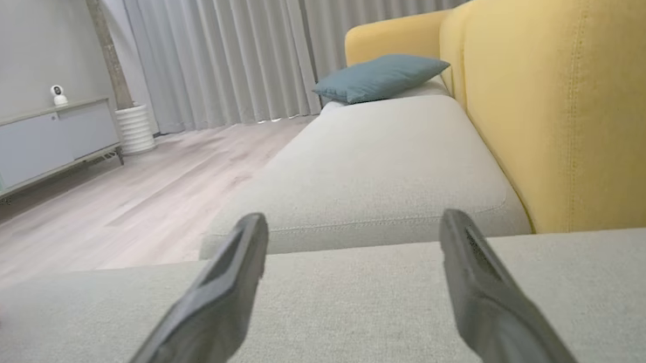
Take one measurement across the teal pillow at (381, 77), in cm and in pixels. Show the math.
True size: about 50.1 cm
Endpoints: (324, 96), (438, 60)
Apparent size = sqrt((438 - 324)^2 + (96 - 60)^2) = 120 px
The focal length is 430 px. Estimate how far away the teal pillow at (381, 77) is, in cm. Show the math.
Depth = focal length * true size / apparent size = 430 * 50.1 / 120 = 179.5 cm
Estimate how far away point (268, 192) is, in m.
0.813
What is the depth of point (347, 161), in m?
0.886
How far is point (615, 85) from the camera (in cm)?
50.4
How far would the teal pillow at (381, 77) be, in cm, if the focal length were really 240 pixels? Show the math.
Depth = focal length * true size / apparent size = 240 * 50.1 / 120 = 100.2 cm
